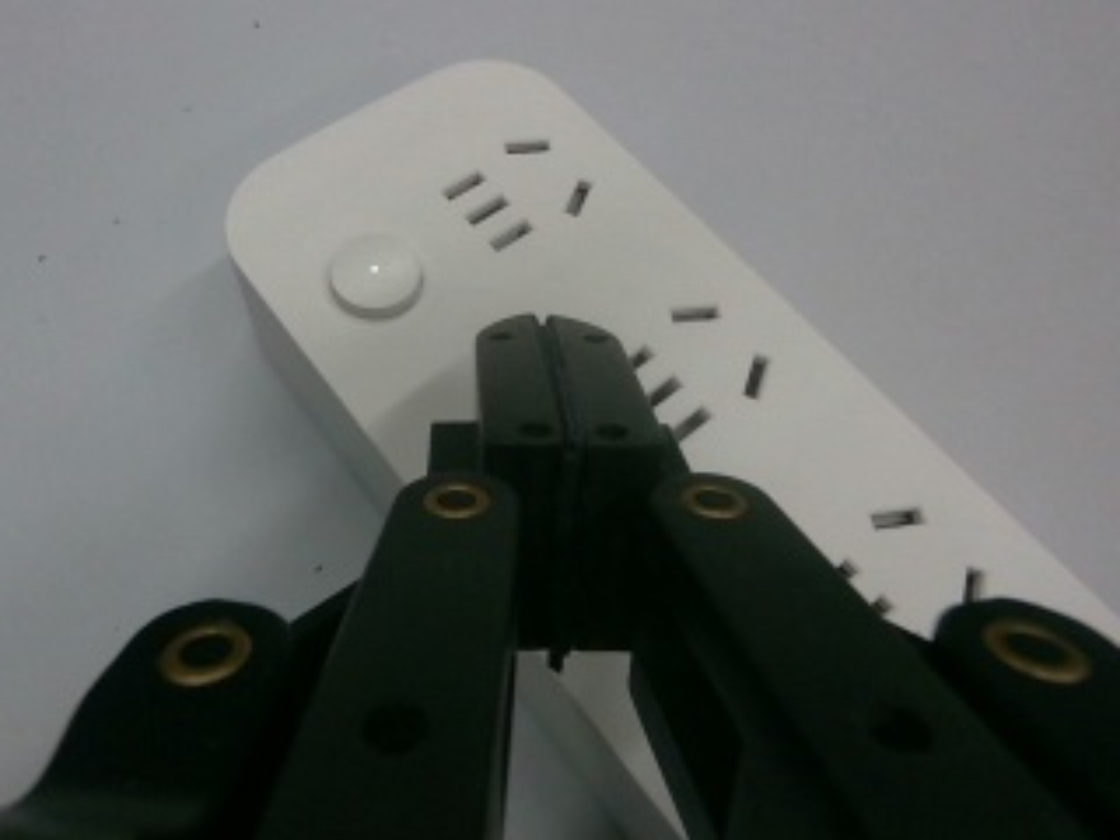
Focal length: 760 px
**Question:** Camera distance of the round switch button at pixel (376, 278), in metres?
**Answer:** About 0.119 metres

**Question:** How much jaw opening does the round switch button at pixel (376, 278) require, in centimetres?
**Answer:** About 1.4 centimetres

